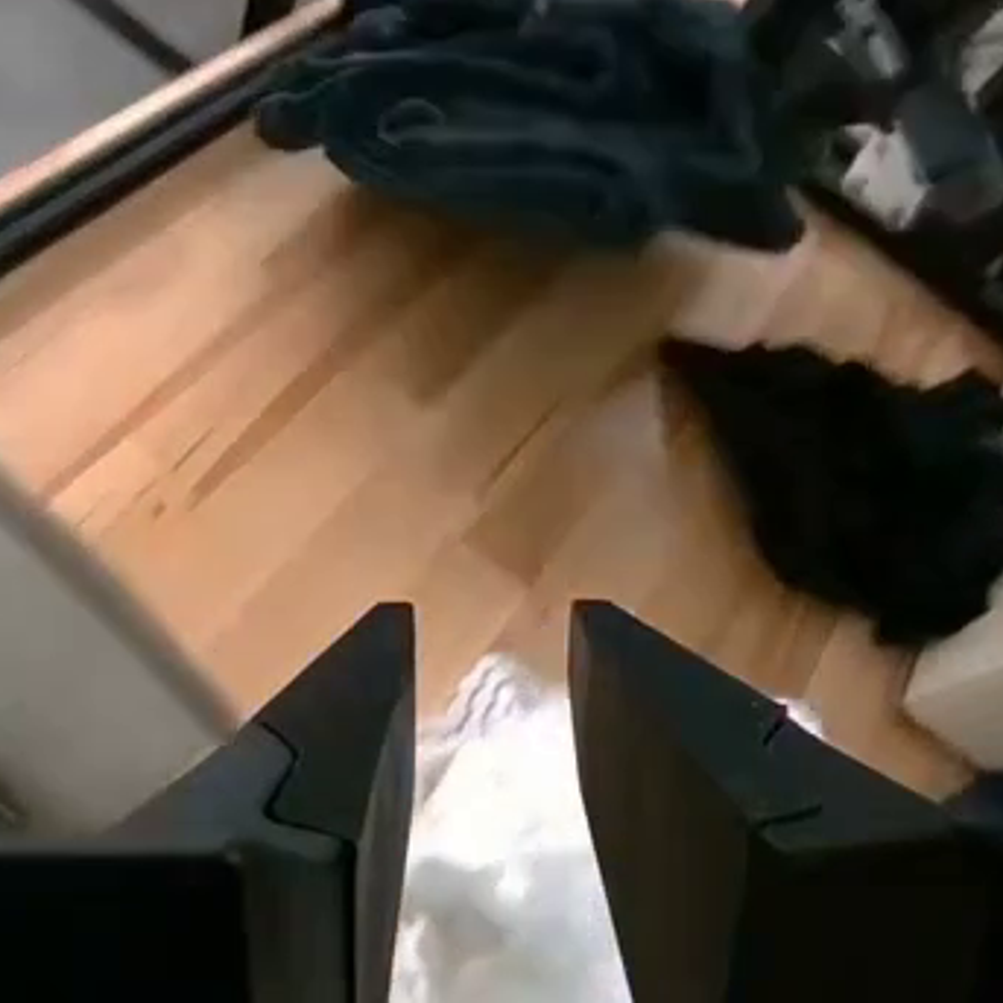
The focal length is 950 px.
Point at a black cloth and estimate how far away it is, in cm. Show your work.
Pixel: (872, 463)
Endpoints: (817, 595), (849, 364)
Span in the image = √((849 − 817)² + (595 − 364)²) = 233 px
True span ≈ 11.7 cm
Depth = focal length × true span / span in the image = 950 × 11.7 / 233 = 47.7 cm
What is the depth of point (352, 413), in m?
0.456
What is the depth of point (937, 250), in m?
0.620
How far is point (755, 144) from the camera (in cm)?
43.9
